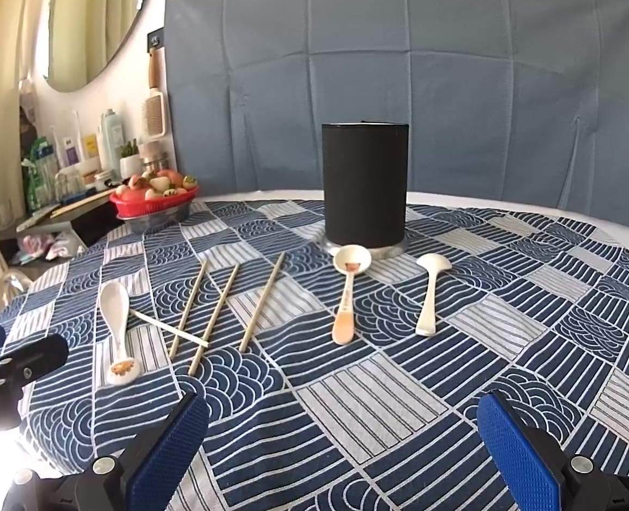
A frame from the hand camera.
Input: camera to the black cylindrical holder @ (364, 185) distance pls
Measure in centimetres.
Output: approximately 36.8 cm
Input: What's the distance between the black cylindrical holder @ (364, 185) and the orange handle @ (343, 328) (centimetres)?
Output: approximately 17.8 cm
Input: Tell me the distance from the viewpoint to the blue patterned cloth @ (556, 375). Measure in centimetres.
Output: approximately 19.1 cm
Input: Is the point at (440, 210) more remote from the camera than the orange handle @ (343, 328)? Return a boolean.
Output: true
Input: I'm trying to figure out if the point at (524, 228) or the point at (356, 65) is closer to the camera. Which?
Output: the point at (524, 228)
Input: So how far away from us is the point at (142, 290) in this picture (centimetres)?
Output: approximately 36.0 cm
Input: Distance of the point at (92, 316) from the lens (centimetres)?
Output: approximately 30.8 cm
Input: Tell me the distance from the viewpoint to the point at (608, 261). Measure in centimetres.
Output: approximately 37.4 cm
